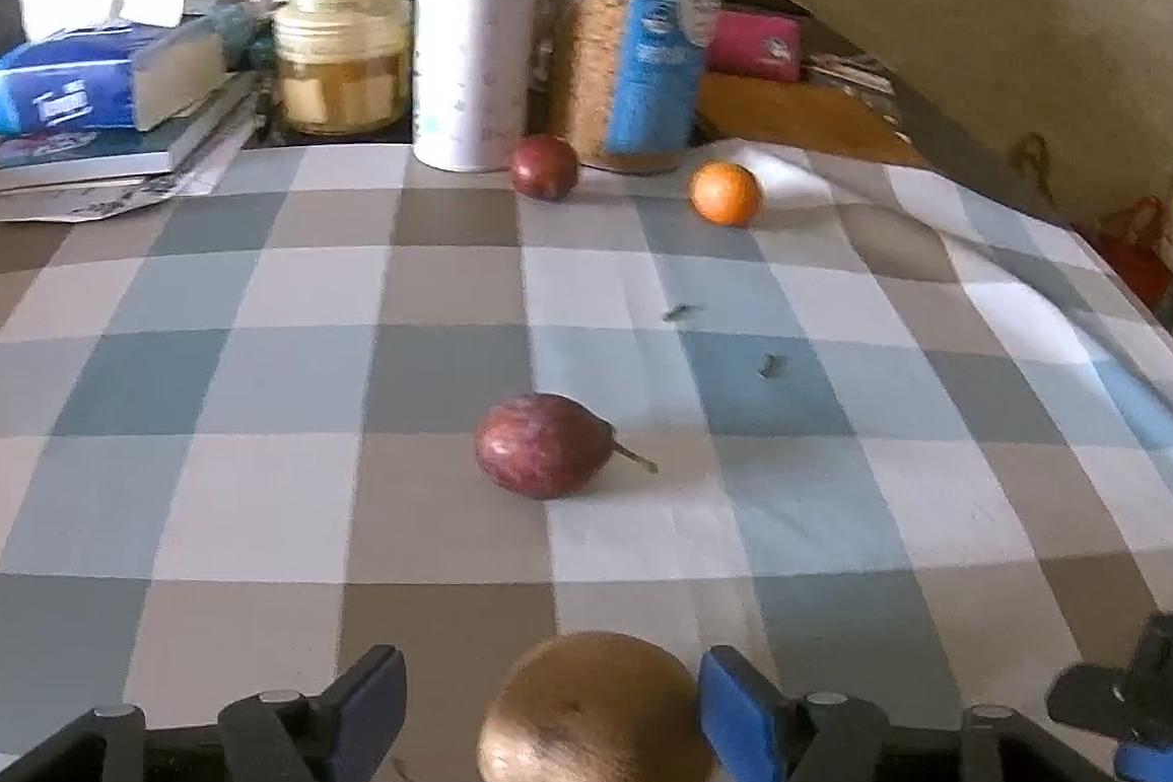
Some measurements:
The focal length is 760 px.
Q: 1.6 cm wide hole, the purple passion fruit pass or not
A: nope
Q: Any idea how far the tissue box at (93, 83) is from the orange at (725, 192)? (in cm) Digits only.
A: 39
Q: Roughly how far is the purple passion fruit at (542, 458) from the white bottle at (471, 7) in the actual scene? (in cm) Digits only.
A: 26
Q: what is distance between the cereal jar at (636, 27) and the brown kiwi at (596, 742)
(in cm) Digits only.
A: 35
